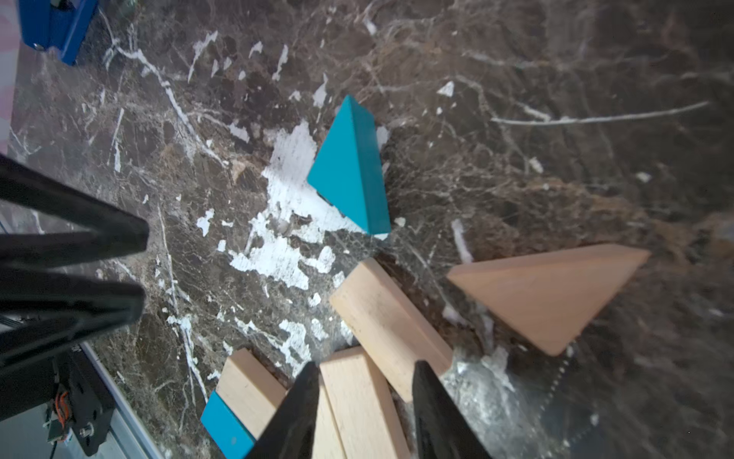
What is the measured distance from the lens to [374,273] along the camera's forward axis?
0.124 metres

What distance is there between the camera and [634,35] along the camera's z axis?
3.70 inches

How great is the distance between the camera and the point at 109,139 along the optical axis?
24.8cm

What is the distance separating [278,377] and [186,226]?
131mm

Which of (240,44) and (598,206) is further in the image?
(240,44)

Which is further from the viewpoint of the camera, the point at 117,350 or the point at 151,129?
the point at 117,350

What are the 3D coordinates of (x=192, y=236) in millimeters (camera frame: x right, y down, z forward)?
(-135, 4, 202)

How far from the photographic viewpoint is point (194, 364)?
0.207 m

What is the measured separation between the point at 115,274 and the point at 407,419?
0.978ft

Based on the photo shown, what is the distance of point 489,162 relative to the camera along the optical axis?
115 mm

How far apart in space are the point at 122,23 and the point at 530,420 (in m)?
0.403

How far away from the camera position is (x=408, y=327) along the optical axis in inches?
4.66

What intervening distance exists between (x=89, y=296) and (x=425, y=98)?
0.469 ft

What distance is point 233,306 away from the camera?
186mm

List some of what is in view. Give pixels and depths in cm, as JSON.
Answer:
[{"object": "blue triangle", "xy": [352, 170], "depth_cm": 11.0}, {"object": "blue rectangle", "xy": [226, 427], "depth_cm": 17.2}, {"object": "tan triangle", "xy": [556, 293], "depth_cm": 8.2}]

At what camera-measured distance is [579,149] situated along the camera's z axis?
0.102 metres

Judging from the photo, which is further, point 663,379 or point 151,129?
point 151,129

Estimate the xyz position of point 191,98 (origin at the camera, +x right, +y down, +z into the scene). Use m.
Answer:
(-0.132, -0.094, 0.196)
